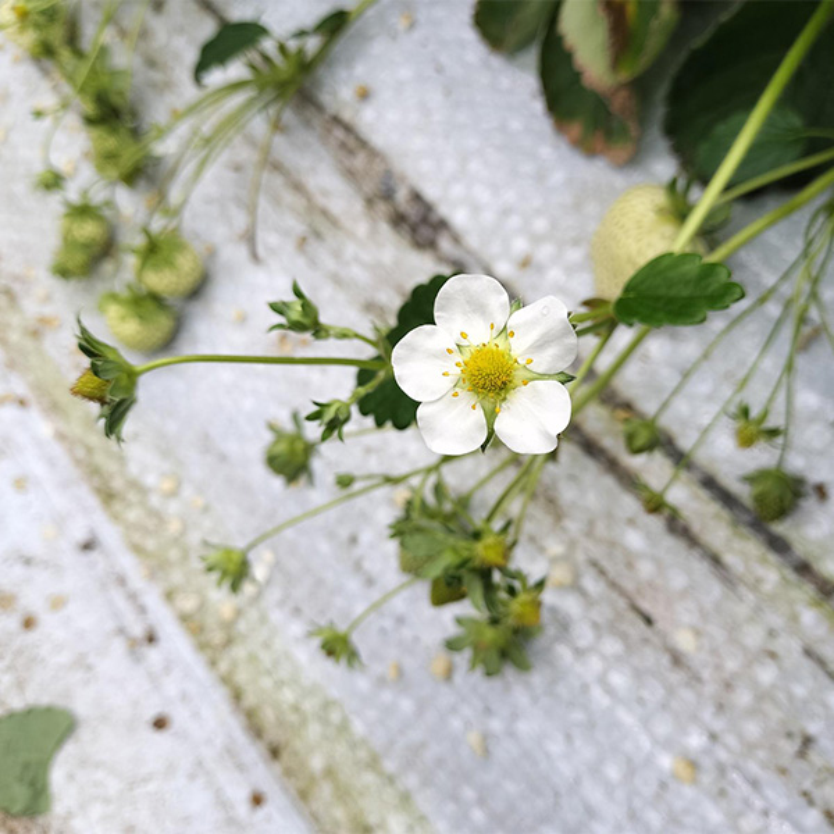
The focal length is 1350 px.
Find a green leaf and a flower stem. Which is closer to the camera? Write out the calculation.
Green leaf: at (389, 389), depth ≈ 23.0 cm
Flower stem: at (262, 359), depth ≈ 20.9 cm
Depths: 20.9 < 23.0
Closer: flower stem
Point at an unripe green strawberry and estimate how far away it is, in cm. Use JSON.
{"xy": [634, 236], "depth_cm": 26.8}
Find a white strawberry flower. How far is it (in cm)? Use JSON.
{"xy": [488, 369], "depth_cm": 20.4}
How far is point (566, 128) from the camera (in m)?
0.30
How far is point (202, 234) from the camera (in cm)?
34.1
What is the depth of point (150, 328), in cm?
32.7
